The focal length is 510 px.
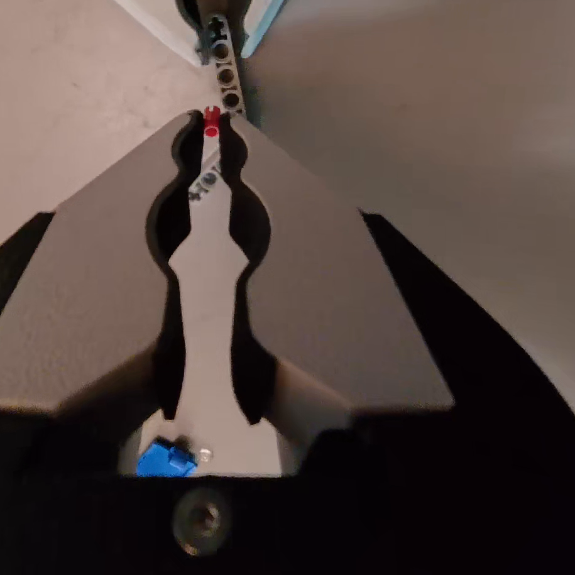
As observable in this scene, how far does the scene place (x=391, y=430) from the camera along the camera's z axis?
71 millimetres

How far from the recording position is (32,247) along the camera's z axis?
8.3cm

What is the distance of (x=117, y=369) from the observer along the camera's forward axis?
0.07 m

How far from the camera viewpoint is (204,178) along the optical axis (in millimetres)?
174

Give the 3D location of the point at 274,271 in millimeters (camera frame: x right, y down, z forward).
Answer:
(-3, -3, 86)

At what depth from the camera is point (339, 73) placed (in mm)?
158

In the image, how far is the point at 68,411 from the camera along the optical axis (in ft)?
0.21

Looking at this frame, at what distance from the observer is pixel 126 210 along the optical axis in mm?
93

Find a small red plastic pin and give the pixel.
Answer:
(212, 122)

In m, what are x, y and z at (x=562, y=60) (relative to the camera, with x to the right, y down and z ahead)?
(0.082, -0.070, 0.157)

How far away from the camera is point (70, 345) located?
0.234 ft
